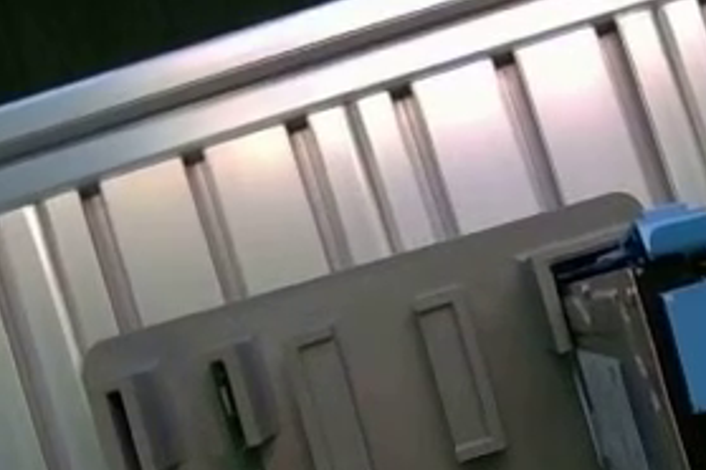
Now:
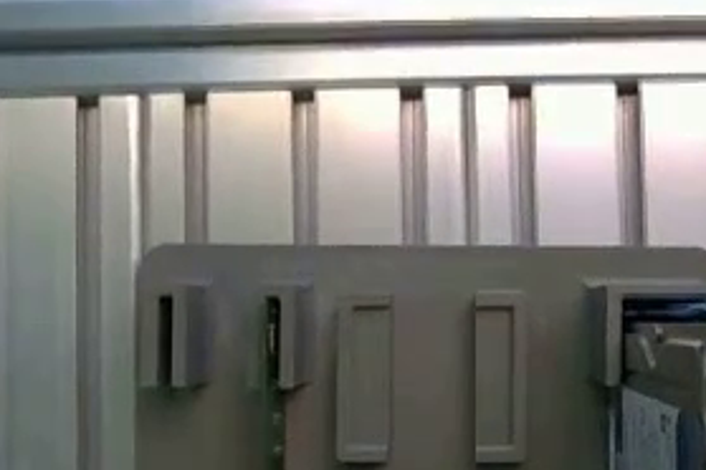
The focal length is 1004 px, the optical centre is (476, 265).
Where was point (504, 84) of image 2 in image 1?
[384, 90]
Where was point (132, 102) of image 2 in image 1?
[29, 212]
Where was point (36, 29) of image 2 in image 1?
out of view
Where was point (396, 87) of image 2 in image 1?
[280, 123]
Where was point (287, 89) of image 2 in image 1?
[176, 156]
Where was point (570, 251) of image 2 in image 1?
[492, 232]
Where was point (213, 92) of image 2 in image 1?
[105, 179]
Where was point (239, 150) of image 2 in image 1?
[146, 228]
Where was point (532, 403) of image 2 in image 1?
[498, 388]
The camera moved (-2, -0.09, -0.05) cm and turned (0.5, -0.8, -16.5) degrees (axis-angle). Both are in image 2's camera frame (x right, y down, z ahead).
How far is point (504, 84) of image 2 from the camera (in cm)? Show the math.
Same point in image 1: (384, 90)
Lens distortion: small
Corrected for the turn = (384, 90) rotated by (-0.5, 0.8, 16.5) degrees = (450, 82)
Parallax in x = 450 − 504 = -54 px
Pixels from centre = 450 − 476 = -26 px
Depth = (focal length × move right − pixels from centre × move ahead) ÷ parallax = (1004 × (-2) − (-26) × (-0.05)) ÷ (-54) = (-2008 − 1.3) ÷ (-54) = -2009.3 ÷ (-54) = 37.2 cm
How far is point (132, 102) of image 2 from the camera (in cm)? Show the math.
Same point in image 1: (29, 212)
Lens distortion: small
Corrected for the turn = (29, 212) rotated by (-0.5, 0.8, 16.5) degrees = (78, 99)
Parallax in x = 78 − 132 = -54 px
Pixels from centre = 78 − 476 = -398 px
Depth = (focal length × move right − pixels from centre × move ahead) ÷ parallax = (1004 × (-2) − (-398) × (-0.05)) ÷ (-54) = (-2008 − 19.9) ÷ (-54) = -2027.9 ÷ (-54) = 37.6 cm
